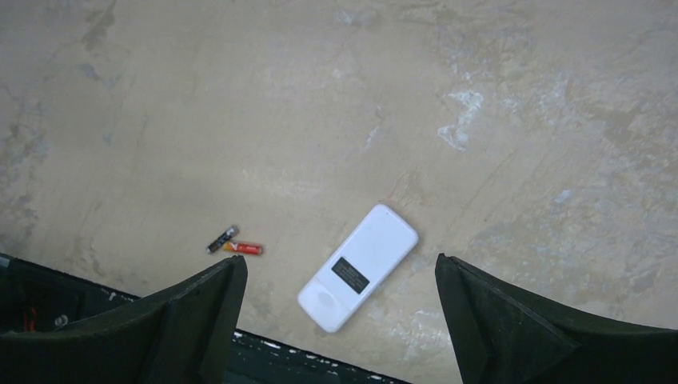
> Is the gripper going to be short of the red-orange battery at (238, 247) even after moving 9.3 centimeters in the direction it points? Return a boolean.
True
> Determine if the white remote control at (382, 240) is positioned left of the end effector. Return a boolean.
False
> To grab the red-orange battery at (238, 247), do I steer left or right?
Left.
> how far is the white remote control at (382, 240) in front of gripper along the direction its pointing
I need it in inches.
4.5 inches.
